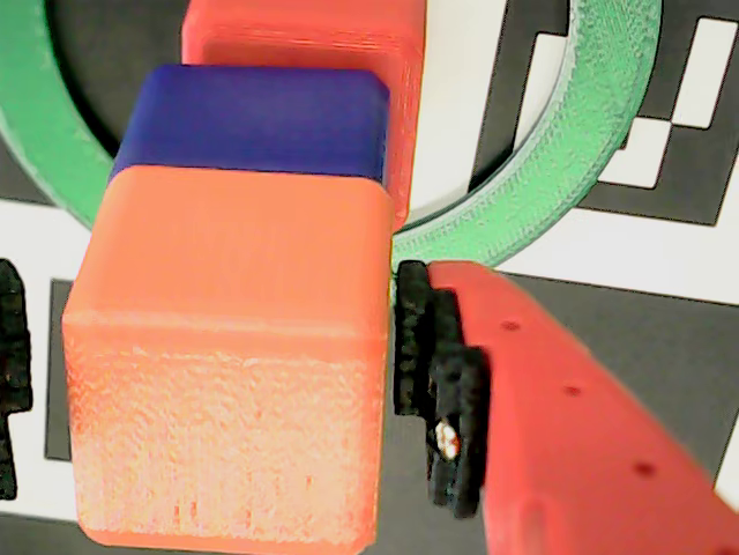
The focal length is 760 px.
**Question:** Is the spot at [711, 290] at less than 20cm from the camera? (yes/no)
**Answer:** Yes

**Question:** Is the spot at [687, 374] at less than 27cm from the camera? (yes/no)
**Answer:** Yes

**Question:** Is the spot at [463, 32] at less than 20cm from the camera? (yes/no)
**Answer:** Yes

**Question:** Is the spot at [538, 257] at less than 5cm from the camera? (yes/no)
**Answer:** No

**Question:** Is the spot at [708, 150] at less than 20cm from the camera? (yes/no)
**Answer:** Yes

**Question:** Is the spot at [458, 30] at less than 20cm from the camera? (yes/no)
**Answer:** Yes

